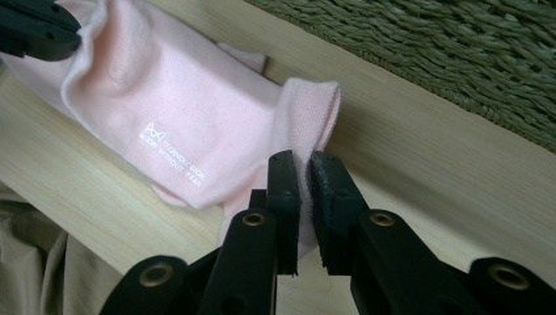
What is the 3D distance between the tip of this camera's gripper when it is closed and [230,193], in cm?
3.8

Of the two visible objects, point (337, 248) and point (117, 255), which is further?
point (117, 255)

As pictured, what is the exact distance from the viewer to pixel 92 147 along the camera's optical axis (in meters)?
0.18

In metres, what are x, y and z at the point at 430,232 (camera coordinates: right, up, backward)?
(0.079, -0.039, -0.147)

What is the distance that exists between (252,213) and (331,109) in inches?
2.20

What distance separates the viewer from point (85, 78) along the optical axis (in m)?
0.13

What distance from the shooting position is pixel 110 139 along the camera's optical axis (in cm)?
14.3

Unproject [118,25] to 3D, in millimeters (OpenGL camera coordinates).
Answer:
(-74, 62, -132)

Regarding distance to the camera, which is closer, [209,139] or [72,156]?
[209,139]

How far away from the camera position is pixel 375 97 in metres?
0.16

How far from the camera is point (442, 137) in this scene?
0.15 meters

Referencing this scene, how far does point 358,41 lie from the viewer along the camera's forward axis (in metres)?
0.15

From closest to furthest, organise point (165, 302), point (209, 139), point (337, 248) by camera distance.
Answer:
point (165, 302) < point (337, 248) < point (209, 139)

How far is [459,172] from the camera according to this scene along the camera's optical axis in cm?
14.9

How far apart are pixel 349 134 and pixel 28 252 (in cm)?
25.2

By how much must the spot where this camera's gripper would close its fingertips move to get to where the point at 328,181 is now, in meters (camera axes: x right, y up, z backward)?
(0.006, -0.001, 0.029)

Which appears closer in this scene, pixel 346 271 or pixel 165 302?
pixel 165 302

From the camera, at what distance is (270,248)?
6.1 centimetres

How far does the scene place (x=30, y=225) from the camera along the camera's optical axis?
227mm

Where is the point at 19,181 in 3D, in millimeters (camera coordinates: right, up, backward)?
(-165, -16, -181)

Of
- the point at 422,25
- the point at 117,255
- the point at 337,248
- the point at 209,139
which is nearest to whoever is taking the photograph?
the point at 337,248

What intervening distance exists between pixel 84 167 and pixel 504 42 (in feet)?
0.72

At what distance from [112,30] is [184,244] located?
0.379ft

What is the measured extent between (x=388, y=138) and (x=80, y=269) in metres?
0.23

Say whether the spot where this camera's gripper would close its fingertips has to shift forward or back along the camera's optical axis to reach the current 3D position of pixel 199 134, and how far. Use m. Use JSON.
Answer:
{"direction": "forward", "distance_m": 0.031}

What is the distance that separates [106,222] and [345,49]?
0.17m

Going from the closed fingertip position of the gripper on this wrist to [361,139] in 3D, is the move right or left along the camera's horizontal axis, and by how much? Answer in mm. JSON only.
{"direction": "right", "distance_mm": 37}
